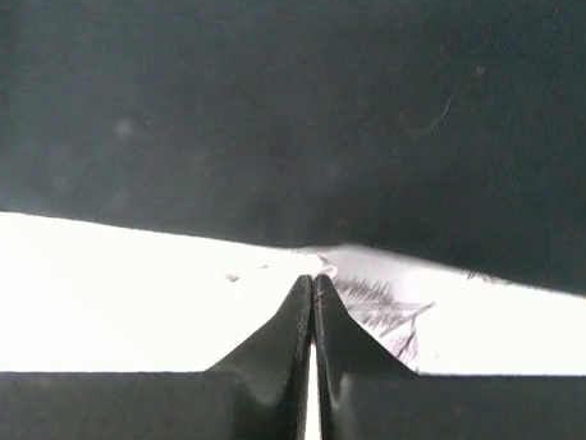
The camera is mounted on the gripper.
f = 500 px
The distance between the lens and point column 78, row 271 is 19.1 centimetres.
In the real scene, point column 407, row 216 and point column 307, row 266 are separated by 5.7 centimetres, point to point.
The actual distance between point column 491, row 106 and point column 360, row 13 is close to 3.7 centimetres.
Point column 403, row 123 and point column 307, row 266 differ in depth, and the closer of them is point column 403, row 123.
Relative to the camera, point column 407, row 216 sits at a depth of 11.5 centimetres.
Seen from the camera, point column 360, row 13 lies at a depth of 11.4 centimetres.
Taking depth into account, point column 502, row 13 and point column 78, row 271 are 16.4 centimetres apart.
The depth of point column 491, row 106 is 10.8 centimetres.
